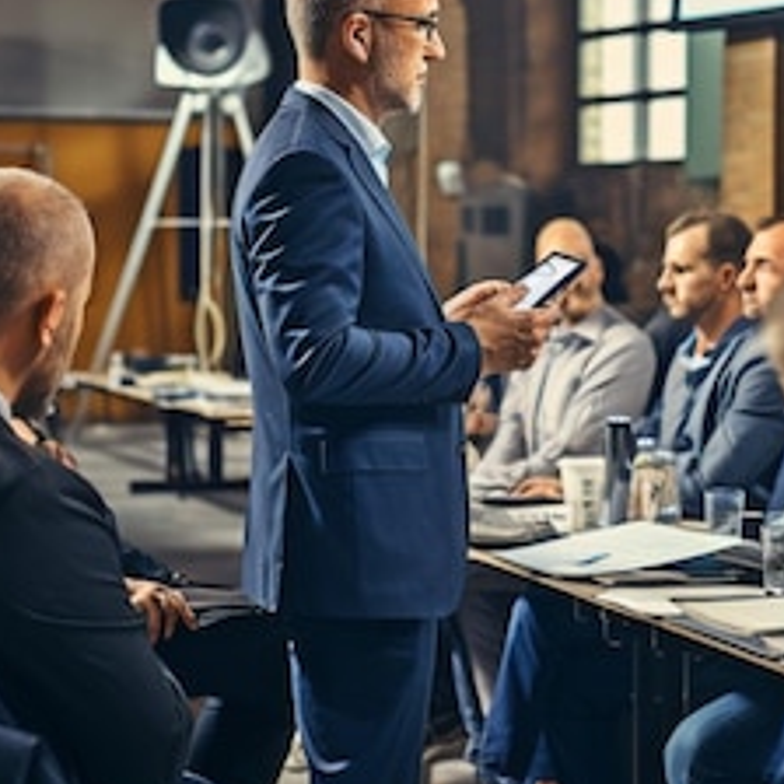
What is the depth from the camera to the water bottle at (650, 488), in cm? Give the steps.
Edge pixels: (653, 448), (653, 522)
Real span across the line of sight ≈ 13.1 cm
Span in pixels = 522 - 448 = 74 px
Focal length ≈ 2340 px
Depth = focal length × real span / span in pixels = 2340 × 13.1 / 74 = 414.2 cm
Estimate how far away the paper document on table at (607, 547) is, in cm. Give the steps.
Edge pixels: (516, 567), (722, 533)
Real span across the line of sight ≈ 33.3 cm
Span in pixels = √((722 - 516)² + (567 - 533)²) = 209 px
Depth = focal length × real span / span in pixels = 2340 × 33.3 / 209 = 372.8 cm
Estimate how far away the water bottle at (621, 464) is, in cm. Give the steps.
Edge pixels: (622, 417), (616, 525)
Real span across the line of sight ≈ 19.4 cm
Span in pixels = √((622 - 616)² + (525 - 417)²) = 108 px
Depth = focal length × real span / span in pixels = 2340 × 19.4 / 108 = 420.3 cm
